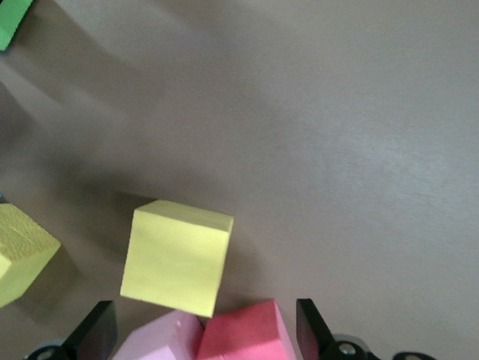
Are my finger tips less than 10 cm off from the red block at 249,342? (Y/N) Y
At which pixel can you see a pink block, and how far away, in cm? 158,350, 20.7 cm
